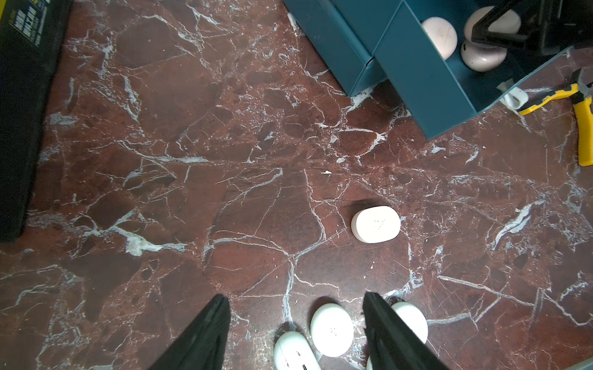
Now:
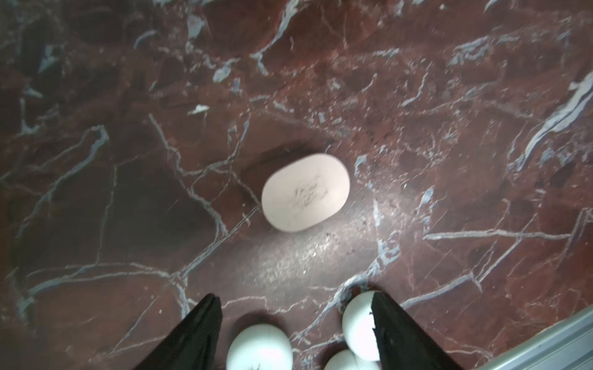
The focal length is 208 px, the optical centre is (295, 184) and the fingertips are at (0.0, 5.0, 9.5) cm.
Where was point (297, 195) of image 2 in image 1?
[374, 223]
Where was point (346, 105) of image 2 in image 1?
[397, 189]
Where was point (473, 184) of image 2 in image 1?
[466, 251]
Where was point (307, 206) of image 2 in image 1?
[379, 230]
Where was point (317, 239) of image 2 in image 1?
[375, 257]
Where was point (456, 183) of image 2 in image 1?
[456, 247]
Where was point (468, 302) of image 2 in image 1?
[469, 336]
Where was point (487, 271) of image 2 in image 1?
[480, 315]
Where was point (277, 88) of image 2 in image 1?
[365, 172]
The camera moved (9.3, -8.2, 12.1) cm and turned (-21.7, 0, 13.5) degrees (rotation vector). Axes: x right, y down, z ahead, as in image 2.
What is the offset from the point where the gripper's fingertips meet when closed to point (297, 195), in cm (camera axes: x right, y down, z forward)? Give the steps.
Match in image 1: (374, 223)
Lens distortion: small
Corrected for the turn = (374, 223) rotated by (21.7, 0, -13.5) degrees = (373, 124)
Shift in x = 373 − 297 = 76 px
Pixels from centre = 373 − 295 = 78 px
Depth = (focal length × move right − pixels from centre × move ahead) / shift = (208 × 9.3 − 78 × 12.1) / 76 = (1934.4 − 943.8) / 76 = 990.6 / 76 = 13.0 cm
Right of the camera = (x − centre x) × depth / focal length = (297 − 295) × 13.0 / 208 = 0.1 cm
Down from the camera = (y − centre y) × depth / focal length = (195 − 184) × 13.0 / 208 = 0.7 cm
Offset = (right, down, depth) − fingertips = (0.1, 0.7, 13.0) − (0.0, 5.0, 9.5) = (0.1, -4.3, 3.5) cm
Would the fingertips close on that exact spot? no
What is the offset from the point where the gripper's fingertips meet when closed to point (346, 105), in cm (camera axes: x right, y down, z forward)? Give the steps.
Match in image 1: (397, 189)
Lens distortion: small
Corrected for the turn = (397, 189) rotated by (21.7, 0, -13.5) degrees = (395, 80)
Shift in x = 395 − 346 = 49 px
Pixels from centre = 395 − 295 = 100 px
Depth = (focal length × move right − pixels from centre × move ahead) / shift = (208 × 9.3 − 100 × 12.1) / 49 = (1934.4 − 1210) / 49 = 724.4 / 49 = 14.8 cm
Right of the camera ≈ 3.6 cm
Down from the camera ≈ -5.2 cm
Offset = (right, down, depth) − fingertips = (3.6, -5.2, 14.8) − (0.0, 5.0, 9.5) = (3.6, -10.2, 5.3) cm
Would the fingertips close on that exact spot? no
